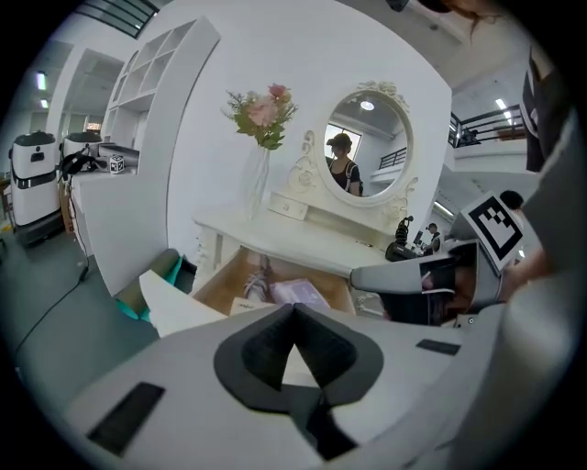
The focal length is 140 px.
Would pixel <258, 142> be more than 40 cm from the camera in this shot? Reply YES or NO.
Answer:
NO
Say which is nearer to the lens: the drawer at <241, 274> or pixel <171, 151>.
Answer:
The drawer at <241, 274>
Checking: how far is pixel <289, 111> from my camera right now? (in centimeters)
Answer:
About 29.7 cm
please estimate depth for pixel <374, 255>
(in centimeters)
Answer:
About 47.5 cm
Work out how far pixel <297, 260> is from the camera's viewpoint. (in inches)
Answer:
About 12.4 in
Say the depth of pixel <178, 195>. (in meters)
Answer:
About 0.796 m
